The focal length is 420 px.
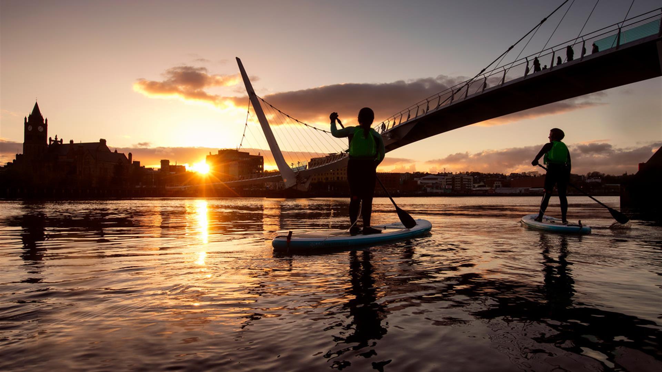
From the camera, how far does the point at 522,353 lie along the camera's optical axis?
3.03 m

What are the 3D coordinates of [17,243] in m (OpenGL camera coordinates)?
(-7.62, -1.40, -10.23)

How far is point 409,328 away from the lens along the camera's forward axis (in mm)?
3611

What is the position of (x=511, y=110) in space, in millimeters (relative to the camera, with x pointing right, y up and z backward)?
(17954, 7577, -41969)

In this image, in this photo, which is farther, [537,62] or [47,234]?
[537,62]

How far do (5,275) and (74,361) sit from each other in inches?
170

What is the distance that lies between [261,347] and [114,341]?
3.81ft

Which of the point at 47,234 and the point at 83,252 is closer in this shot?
the point at 83,252

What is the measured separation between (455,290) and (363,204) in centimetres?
480

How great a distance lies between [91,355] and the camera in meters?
2.96

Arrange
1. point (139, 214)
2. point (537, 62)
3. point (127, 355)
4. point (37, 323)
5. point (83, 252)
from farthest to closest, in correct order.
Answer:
point (537, 62) → point (139, 214) → point (83, 252) → point (37, 323) → point (127, 355)

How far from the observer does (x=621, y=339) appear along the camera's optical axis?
10.8ft

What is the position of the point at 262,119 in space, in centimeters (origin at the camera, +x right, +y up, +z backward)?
(-1095, 1067, -6738)

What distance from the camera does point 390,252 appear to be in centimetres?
839

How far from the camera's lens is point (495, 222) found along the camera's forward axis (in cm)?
1838

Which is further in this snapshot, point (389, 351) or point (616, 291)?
point (616, 291)

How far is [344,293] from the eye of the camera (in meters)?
4.88

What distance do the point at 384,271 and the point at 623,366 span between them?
370 cm

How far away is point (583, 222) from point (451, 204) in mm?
41238

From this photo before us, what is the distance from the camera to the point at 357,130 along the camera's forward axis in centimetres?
959

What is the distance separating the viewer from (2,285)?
5.33 meters

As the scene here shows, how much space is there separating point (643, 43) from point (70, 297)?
106ft

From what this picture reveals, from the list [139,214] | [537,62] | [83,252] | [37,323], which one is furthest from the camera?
[537,62]
